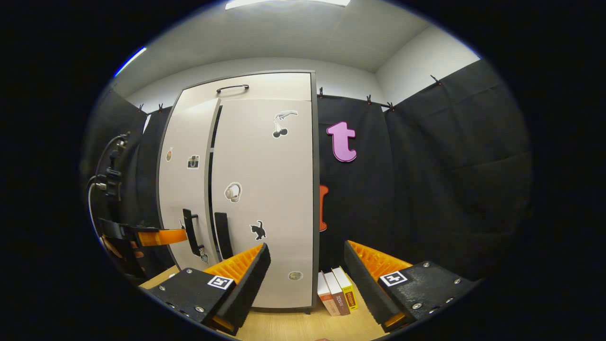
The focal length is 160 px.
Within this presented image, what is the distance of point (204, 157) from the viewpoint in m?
0.351

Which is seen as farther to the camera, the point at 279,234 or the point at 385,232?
the point at 385,232

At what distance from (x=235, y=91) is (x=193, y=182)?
34.7 centimetres

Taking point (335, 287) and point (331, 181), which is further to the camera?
point (331, 181)

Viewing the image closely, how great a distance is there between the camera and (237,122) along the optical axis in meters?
0.361

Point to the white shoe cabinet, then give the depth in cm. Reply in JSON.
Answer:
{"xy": [265, 199], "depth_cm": 34.3}

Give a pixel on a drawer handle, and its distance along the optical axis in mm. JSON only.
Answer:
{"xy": [232, 87], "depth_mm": 402}

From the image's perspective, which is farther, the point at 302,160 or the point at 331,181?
the point at 331,181

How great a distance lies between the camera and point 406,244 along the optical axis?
0.614m

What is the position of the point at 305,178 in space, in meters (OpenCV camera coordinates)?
(0.006, 0.021, 0.365)

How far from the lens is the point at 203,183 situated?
0.340 metres

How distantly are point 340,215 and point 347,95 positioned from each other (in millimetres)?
1267

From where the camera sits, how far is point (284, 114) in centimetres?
37.6

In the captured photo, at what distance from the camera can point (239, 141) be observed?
0.354 metres

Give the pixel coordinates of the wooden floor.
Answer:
(294, 325)

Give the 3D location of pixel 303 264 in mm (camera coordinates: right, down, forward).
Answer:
(1, 287, 338)

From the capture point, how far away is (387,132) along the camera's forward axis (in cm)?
83.5

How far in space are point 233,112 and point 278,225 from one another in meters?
0.360

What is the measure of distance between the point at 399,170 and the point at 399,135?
0.241 metres

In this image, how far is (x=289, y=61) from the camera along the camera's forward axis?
135.7 centimetres
